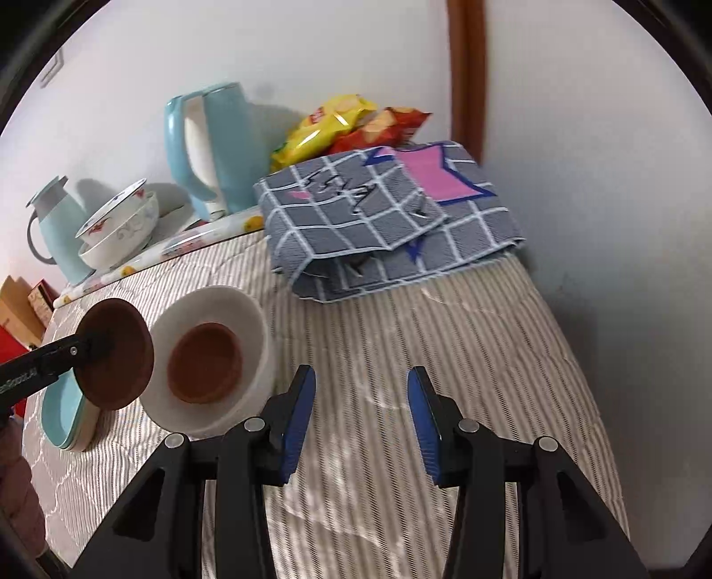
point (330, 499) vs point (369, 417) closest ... point (330, 499)
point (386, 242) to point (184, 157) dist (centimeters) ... 25
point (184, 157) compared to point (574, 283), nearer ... point (184, 157)
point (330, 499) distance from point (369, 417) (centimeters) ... 7
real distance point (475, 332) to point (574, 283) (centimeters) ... 23
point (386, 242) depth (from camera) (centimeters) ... 26
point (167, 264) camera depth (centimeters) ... 33
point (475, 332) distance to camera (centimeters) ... 22
